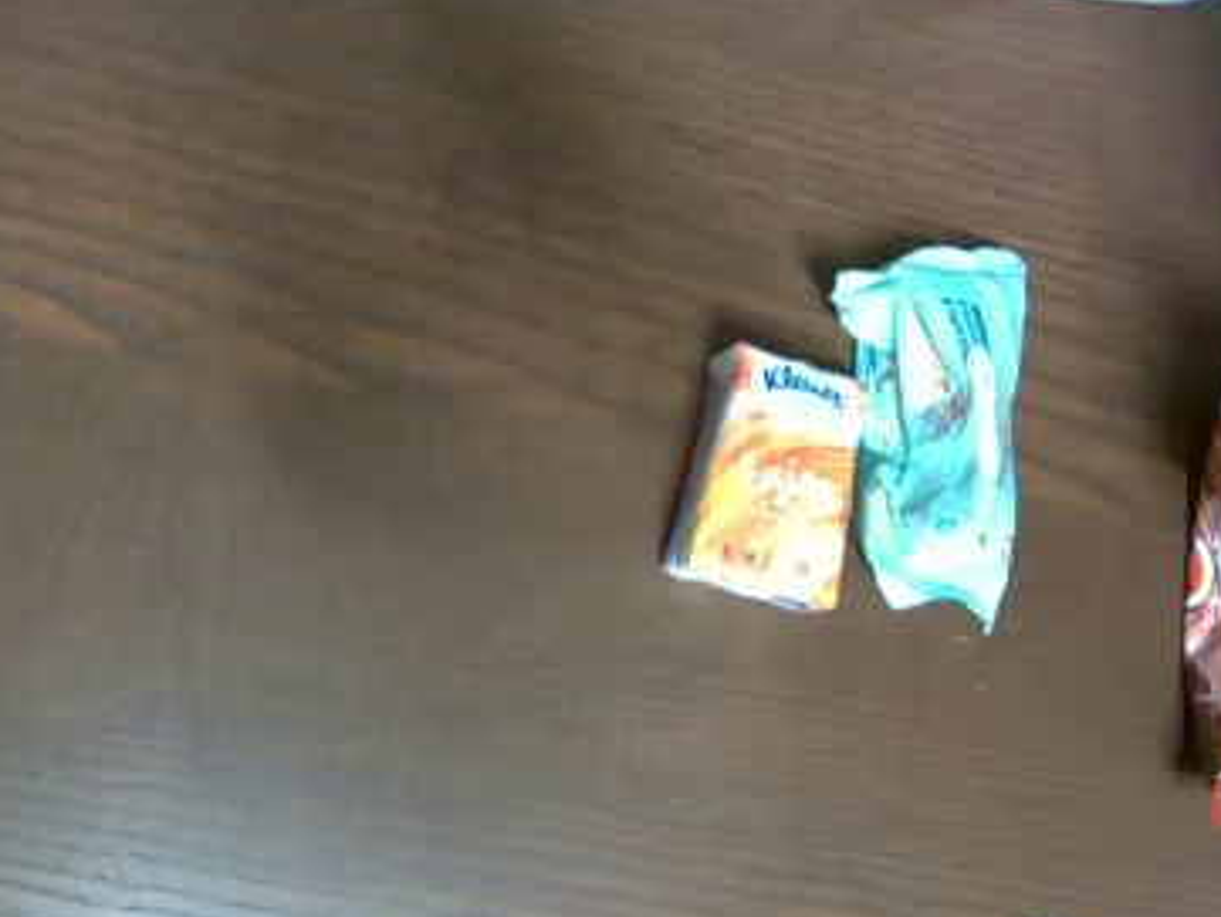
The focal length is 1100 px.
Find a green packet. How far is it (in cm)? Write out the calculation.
Position in the image: (931, 312)
Edges: (915, 603), (932, 248)
Size in the image = √((932 − 915)² + (603 − 248)²) = 355 px
Actual size ≈ 11.1 cm
Distance from the camera = focal length × actual size / size in the image = 1100 × 11.1 / 355 = 34.4 cm
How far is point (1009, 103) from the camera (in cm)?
38.8
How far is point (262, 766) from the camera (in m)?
0.340
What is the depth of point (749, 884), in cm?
35.9
